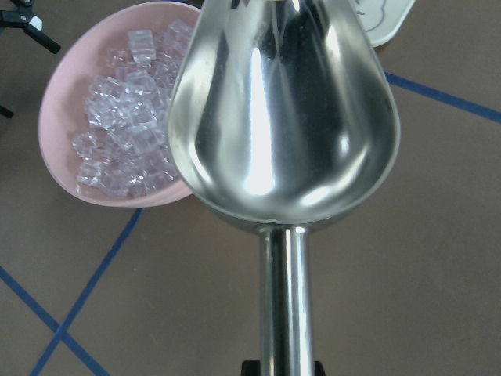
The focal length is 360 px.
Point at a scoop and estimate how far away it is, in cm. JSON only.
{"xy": [284, 125], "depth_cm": 15.0}
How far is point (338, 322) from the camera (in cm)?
31.2
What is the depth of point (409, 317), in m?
0.298
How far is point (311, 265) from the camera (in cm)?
33.1
